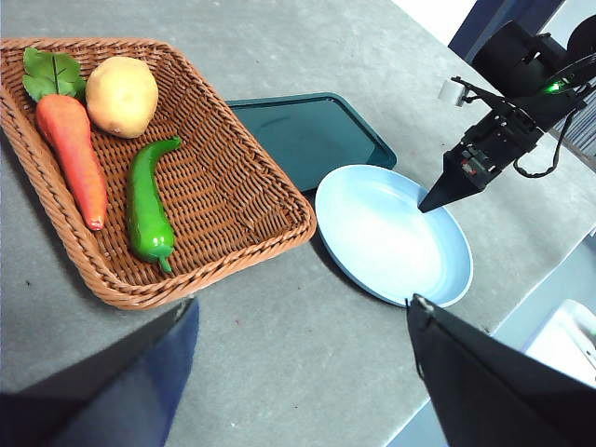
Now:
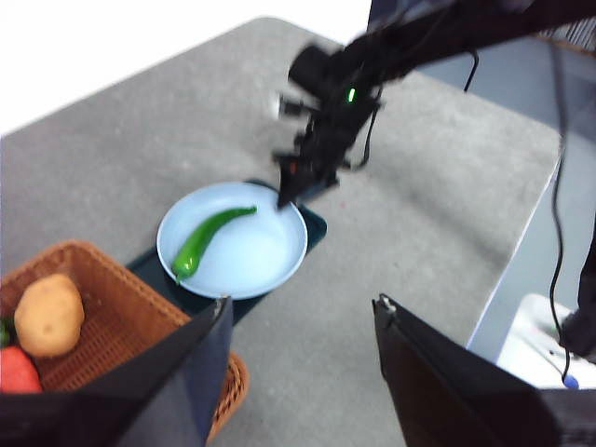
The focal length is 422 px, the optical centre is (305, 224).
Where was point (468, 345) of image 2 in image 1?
[511, 315]
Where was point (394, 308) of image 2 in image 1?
on the gripper
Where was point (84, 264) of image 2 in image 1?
[169, 71]
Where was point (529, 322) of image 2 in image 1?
[571, 321]
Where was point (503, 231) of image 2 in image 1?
[556, 240]
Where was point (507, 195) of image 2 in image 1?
[563, 214]
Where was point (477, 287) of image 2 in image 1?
[526, 272]
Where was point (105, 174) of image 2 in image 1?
[196, 28]
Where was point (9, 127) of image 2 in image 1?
out of view
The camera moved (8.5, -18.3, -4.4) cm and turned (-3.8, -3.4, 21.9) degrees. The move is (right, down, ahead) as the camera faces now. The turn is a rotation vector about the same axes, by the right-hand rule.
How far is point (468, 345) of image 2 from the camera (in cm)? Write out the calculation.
Same point in image 1: (511, 315)
Lens distortion: small
With the camera's turn undone = (511, 315) rotated by (3.8, 3.4, -21.9) degrees = (556, 199)
Shift in y = 199 - 345 = -146 px
Pixels from centre = 199 - 224 = -25 px
Depth = (focal length * move down - pixels from centre * move ahead) / shift = (422 * (-18.3) - (-25) * (-4.4)) / (-146) = (-7722.6 - 110) / (-146) = -7832.6 / (-146) = 53.6 cm
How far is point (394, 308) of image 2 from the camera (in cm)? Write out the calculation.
Same point in image 1: it moves with the camera, so can't triangulate
Depth by eye: about 10.3 cm
